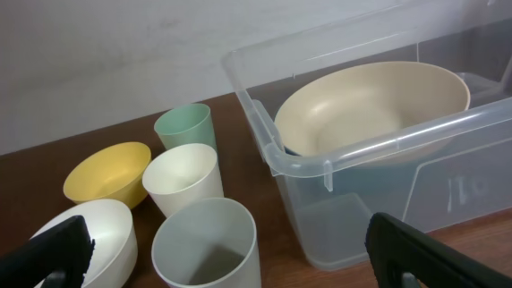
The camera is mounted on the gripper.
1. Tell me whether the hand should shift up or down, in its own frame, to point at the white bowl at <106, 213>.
down
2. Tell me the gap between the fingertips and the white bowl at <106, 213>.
approximately 0.278 meters
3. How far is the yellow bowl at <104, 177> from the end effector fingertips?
approximately 0.386 meters
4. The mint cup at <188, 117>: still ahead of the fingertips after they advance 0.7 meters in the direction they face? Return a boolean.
false
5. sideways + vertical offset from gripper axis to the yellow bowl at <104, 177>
left 0.190 meters and down 0.183 meters
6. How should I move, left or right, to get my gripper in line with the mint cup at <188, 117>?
left
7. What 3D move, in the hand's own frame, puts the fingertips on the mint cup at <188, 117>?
left 0.060 meters, down 0.091 meters and forward 0.295 meters
